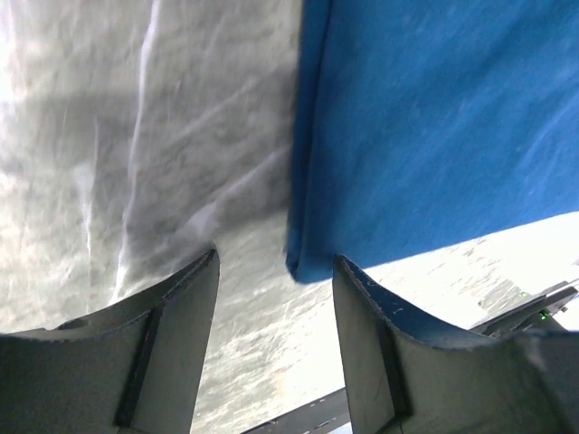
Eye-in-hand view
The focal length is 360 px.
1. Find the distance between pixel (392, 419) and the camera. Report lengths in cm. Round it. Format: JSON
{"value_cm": 7}
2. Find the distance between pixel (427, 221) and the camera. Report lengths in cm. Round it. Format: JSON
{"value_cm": 17}
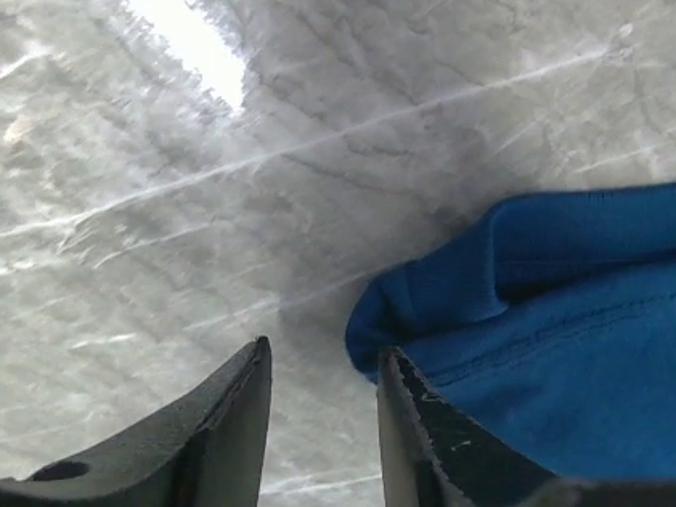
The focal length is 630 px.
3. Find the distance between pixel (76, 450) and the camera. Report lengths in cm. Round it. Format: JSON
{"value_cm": 19}
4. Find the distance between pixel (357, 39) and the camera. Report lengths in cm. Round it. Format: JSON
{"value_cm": 13}
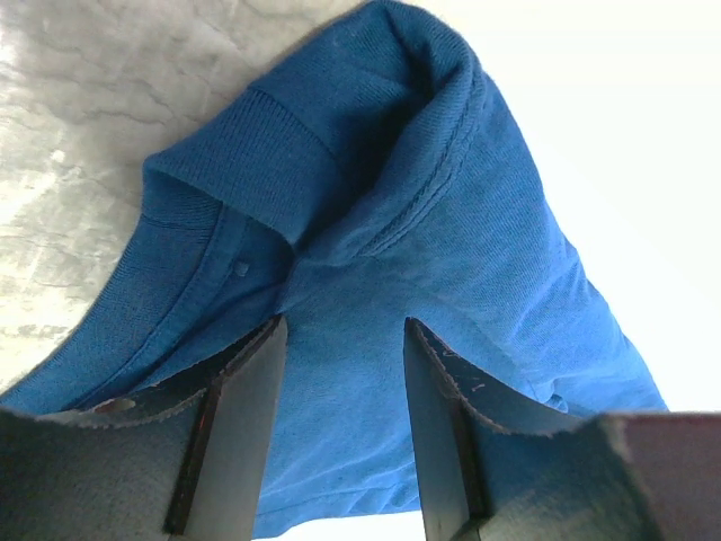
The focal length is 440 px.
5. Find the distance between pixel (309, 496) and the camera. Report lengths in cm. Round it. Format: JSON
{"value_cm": 24}
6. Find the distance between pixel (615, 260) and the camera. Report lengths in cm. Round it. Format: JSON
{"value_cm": 22}
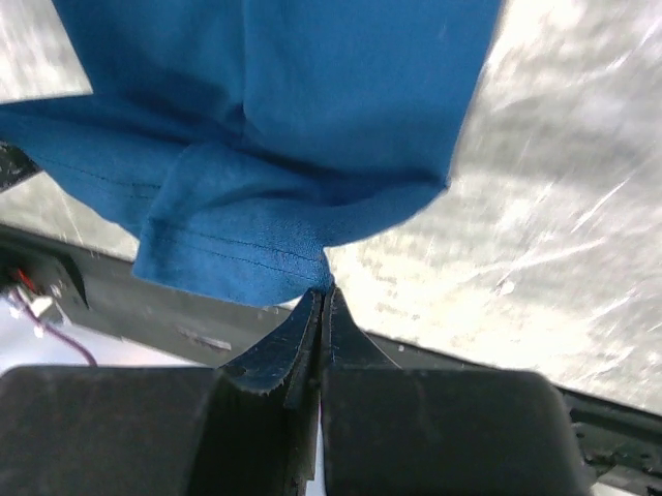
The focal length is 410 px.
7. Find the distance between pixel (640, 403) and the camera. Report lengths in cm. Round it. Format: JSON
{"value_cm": 25}
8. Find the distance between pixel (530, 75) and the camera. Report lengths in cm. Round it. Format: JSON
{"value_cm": 15}
